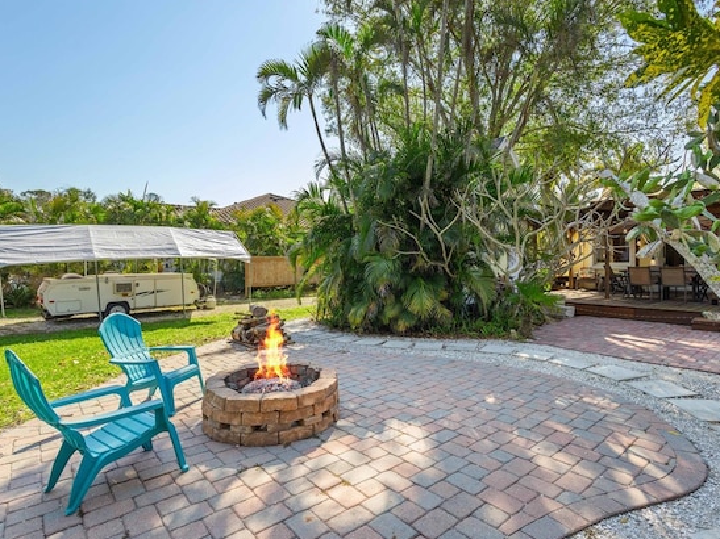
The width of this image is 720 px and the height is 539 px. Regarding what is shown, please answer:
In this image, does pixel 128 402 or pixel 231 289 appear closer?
pixel 128 402

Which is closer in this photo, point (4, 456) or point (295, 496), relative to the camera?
point (295, 496)

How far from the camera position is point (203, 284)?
16.8 m

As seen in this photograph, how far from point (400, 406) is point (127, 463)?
263 centimetres

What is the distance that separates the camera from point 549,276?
823 centimetres

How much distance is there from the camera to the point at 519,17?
830 cm

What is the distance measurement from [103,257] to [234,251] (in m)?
3.60

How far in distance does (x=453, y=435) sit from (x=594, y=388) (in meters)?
2.50

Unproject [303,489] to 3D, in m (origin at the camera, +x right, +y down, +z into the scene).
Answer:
(-0.40, 1.59, 2.91)

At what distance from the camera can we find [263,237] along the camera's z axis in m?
18.3

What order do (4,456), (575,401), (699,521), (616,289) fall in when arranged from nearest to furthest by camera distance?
1. (699,521)
2. (4,456)
3. (575,401)
4. (616,289)

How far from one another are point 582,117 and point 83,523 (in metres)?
14.3

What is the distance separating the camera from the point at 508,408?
4404 mm

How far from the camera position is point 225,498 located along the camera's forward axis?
2.83 m

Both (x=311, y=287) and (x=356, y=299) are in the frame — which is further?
(x=311, y=287)

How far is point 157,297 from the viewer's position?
1245 centimetres

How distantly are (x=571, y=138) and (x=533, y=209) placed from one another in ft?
15.3

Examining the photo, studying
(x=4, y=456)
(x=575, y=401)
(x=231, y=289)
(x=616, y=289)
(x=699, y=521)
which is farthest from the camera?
(x=231, y=289)

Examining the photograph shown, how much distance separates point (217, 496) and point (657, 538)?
111 inches

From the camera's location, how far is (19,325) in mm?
11151

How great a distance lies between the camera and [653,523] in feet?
8.12

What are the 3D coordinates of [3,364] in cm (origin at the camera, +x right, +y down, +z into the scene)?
(-588, 157, 682)

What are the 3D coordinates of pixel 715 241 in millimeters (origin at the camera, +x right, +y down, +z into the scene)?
(4150, -332, 4582)
